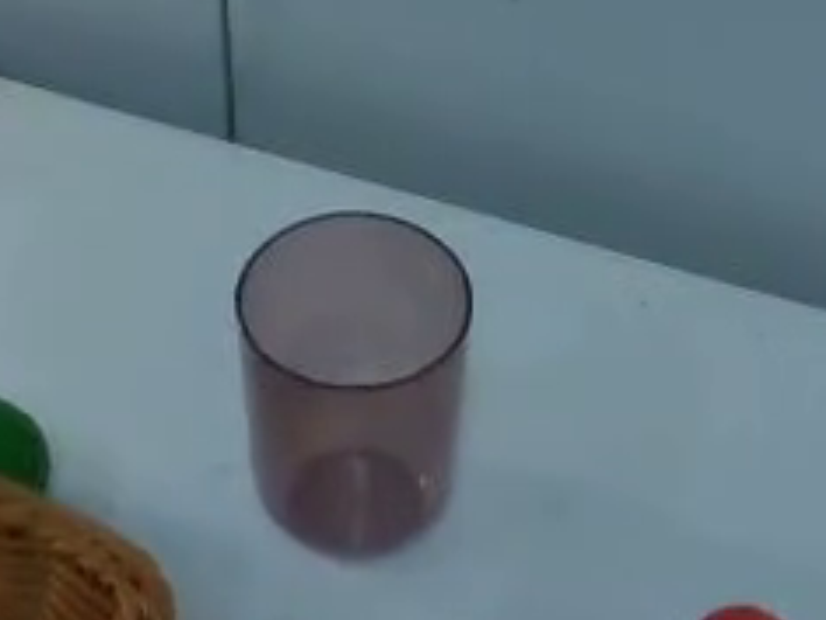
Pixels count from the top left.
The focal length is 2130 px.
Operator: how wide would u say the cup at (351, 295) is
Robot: It's about 6.2 centimeters across.
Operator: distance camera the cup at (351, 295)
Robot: 65.6 centimeters or so.
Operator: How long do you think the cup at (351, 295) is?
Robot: Roughly 11.0 centimeters at its longest.
